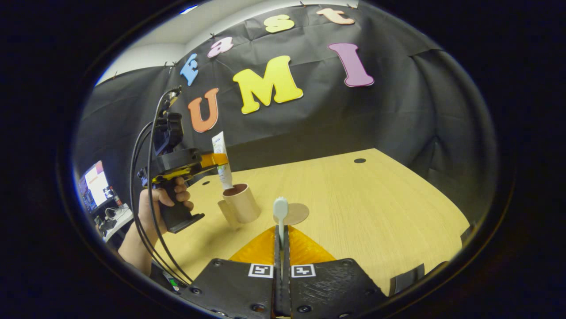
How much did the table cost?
The photo can't show that.
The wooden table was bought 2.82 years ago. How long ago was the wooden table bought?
2.82 years ago.
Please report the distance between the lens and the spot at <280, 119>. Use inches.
About 29.1 in
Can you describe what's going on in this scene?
A fisheye view shows a light wooden table in front of black draped fabric decorated with colorful letters. A hand on the left holds a black gripper device with a white tube over a cup, while the gripper nearest the camera holds a toothbrush.
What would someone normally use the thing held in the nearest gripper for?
Brushing teeth.
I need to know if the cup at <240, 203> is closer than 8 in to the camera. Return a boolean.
False
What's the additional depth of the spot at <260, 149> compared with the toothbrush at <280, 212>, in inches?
About 27.6 in
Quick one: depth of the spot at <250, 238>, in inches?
About 11.9 in
